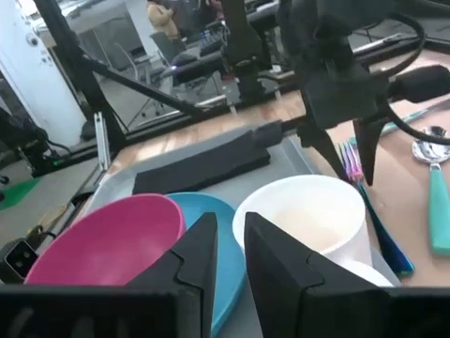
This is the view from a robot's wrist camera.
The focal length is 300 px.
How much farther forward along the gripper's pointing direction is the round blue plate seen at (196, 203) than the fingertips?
25.4 cm
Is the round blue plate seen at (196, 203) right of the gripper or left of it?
Left
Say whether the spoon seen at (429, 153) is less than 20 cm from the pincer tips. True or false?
False
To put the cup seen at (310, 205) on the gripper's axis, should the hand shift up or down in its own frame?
Down
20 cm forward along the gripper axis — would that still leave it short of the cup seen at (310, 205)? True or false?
False
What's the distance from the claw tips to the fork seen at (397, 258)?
22.2 cm
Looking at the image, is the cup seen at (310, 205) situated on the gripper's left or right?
Right
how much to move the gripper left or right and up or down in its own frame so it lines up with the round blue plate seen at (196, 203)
Left by 1.6 cm, down by 12.1 cm
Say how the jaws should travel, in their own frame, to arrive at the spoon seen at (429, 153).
Right by 25.1 cm, down by 4.7 cm, forward by 23.3 cm
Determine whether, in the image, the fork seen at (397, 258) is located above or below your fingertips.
Below
